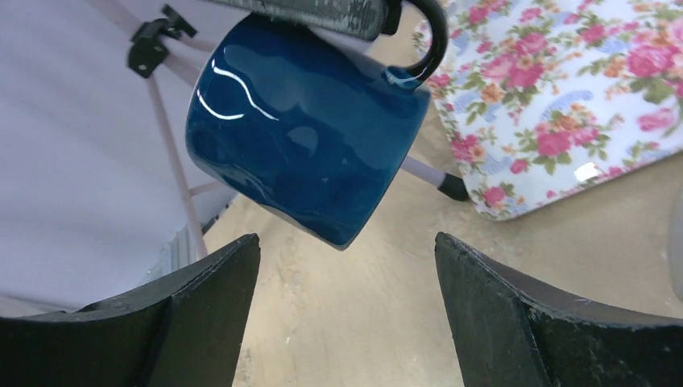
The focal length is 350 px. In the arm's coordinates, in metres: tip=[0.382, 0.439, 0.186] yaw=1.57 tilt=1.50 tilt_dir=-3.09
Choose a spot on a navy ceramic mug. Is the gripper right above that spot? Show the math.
Navy ceramic mug: pixel (307, 114)
Going straight down, the gripper lands at: (485, 346)
Gap right in the image ~ 0.016 m, after correcting for the viewing angle (in raw pixels, the point is left of the landing spot)
Gap up in the image ~ 0.041 m
Image right, in the arm's axes = (cos(yaw), sin(yaw)) = (cos(1.57), sin(1.57)) = (0.001, 1.000)
Image up, in the arm's axes = (-sin(yaw), cos(yaw)) = (-1.000, 0.001)
Move = gap right * image right + gap up * image up = 0.016 * (0.001, 1.000) + 0.041 * (-1.000, 0.001) = (-0.041, 0.016) m
Target = tip + move = (0.382, 0.439) + (-0.041, 0.016) = (0.341, 0.455) m
Length of the move = sqrt((-0.041)**2 + 0.016**2) = 0.044 m
Lined up (within 0.02 m)? 0.044 >= 0.02, so no
